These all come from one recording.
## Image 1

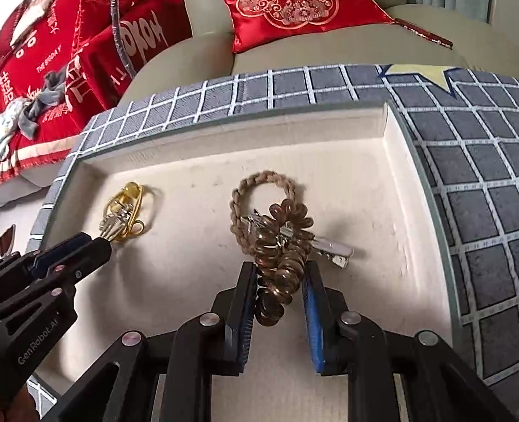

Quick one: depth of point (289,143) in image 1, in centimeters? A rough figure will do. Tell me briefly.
19cm.

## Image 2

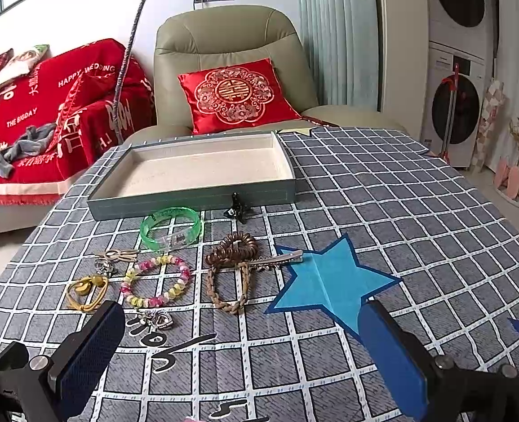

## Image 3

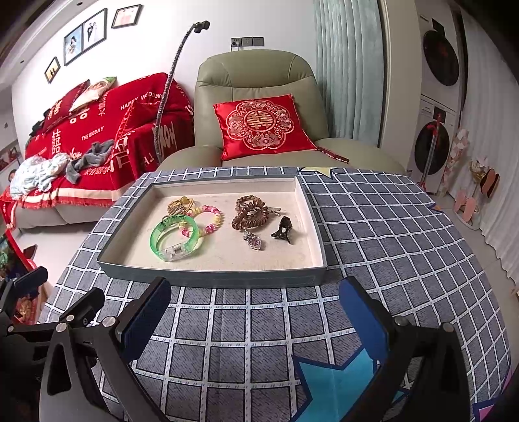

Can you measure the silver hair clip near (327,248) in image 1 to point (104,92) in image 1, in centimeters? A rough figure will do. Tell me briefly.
Somewhere around 75cm.

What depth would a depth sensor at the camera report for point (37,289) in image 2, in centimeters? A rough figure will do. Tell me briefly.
About 24cm.

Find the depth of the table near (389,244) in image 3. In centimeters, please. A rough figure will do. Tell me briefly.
I'd say 25cm.

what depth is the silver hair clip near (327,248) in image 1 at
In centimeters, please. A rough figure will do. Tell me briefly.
It's 13cm away.

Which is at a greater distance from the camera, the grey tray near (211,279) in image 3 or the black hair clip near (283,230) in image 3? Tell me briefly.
The black hair clip is more distant.

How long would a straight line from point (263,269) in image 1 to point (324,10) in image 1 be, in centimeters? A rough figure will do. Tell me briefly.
Looks like 64cm.

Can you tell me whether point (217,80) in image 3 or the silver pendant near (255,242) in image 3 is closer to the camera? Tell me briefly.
The closer one is the silver pendant near (255,242) in image 3.

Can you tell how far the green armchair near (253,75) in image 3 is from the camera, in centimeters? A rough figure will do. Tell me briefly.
Its depth is about 91cm.

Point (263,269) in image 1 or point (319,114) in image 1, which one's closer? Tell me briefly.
That would be point (263,269) in image 1.

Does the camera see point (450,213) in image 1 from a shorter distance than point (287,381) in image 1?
no

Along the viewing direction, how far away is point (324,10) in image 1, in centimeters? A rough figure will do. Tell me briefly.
Depth: 47cm.

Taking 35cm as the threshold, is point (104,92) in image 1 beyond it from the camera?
yes

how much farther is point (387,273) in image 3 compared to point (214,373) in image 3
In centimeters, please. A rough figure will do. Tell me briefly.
7cm behind.

